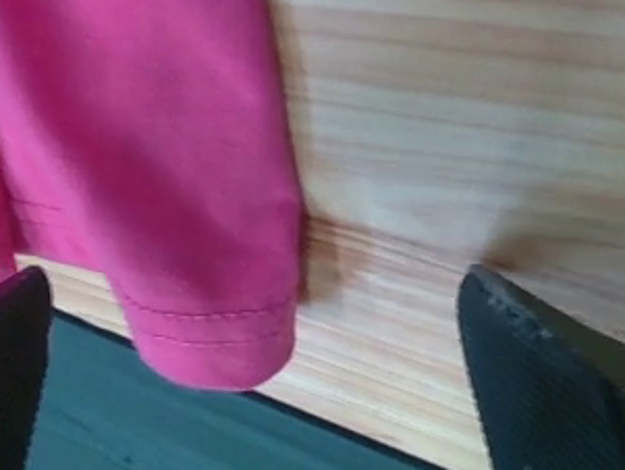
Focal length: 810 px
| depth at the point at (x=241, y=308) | 170 millimetres |
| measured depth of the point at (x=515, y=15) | 118 millimetres |
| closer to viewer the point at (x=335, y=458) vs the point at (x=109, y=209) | the point at (x=109, y=209) |
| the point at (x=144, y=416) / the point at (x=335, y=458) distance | 75 millimetres |
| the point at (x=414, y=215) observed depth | 153 millimetres |
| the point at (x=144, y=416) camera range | 263 millimetres |
